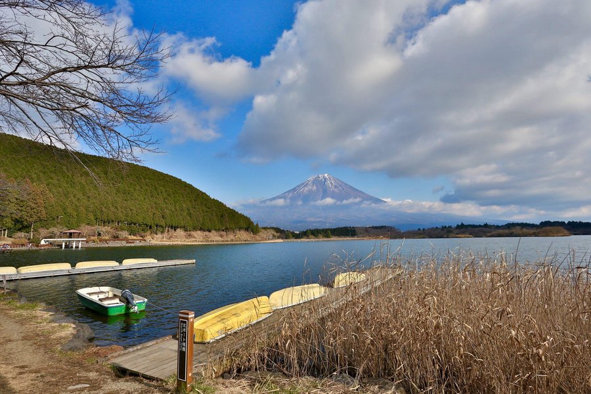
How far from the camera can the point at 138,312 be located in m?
13.6

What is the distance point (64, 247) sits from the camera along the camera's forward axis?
5212 centimetres

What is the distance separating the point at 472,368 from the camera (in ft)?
15.7

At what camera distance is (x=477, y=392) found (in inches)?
189

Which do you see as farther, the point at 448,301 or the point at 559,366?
the point at 448,301

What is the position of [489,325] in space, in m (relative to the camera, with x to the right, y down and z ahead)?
(2.87, 1.90, 4.64)

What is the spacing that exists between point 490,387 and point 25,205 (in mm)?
75614

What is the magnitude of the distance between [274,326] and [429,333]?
4.07 m

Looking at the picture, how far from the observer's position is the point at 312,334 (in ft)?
21.3

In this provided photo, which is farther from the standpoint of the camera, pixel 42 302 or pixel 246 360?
pixel 42 302

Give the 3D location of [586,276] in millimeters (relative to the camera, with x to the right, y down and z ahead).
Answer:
(5995, 1646, 6480)

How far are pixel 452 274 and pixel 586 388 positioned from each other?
2.81 meters

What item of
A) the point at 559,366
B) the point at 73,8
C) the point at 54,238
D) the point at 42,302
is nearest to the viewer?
the point at 559,366

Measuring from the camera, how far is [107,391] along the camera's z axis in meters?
4.86

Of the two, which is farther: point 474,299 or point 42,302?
point 42,302

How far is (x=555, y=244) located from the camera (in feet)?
156

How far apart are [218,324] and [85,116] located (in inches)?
236

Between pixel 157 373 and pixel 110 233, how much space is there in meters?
82.9

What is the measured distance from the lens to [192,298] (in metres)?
17.5

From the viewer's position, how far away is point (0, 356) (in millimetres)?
6211

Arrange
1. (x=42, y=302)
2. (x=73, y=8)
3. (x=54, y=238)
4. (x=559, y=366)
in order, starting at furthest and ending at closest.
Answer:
(x=54, y=238), (x=42, y=302), (x=73, y=8), (x=559, y=366)

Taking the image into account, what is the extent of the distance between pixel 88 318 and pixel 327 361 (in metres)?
11.3

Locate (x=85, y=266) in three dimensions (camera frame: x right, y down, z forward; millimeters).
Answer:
(-17512, 5782, 26219)
